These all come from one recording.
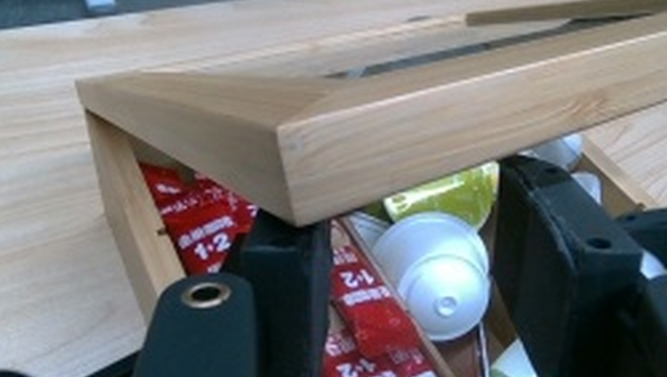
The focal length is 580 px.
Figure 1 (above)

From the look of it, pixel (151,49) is 0.41 metres from the camera.
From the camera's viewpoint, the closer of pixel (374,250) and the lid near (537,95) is the lid near (537,95).
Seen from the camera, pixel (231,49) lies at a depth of 0.42 metres.
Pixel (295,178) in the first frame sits 0.07 metres from the camera.
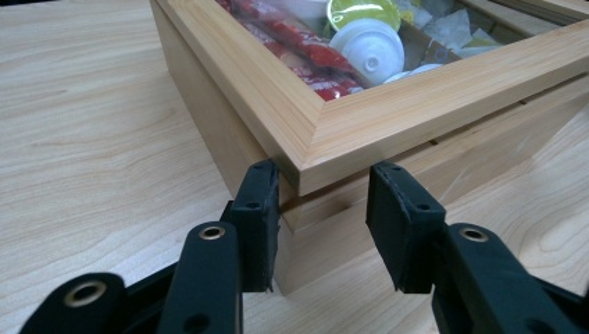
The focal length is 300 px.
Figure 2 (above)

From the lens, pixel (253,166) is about 0.09 metres away.
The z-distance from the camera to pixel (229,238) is 0.07 metres.
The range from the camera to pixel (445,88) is 0.11 metres.
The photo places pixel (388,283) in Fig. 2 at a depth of 0.17 metres.
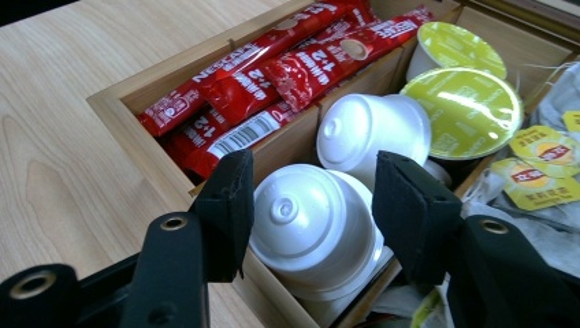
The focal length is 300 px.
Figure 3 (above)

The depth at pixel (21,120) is 0.23 metres.
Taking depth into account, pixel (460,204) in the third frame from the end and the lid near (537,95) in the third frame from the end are 0.17 metres apart.
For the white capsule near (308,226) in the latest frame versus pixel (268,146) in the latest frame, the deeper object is pixel (268,146) in the latest frame.
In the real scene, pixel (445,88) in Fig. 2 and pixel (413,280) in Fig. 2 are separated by 0.07 metres, point to point.
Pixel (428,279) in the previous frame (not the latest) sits 0.08 metres from the camera.
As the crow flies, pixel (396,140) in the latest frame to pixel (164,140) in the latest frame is 0.12 metres.
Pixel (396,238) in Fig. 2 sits 0.08 metres from the camera.
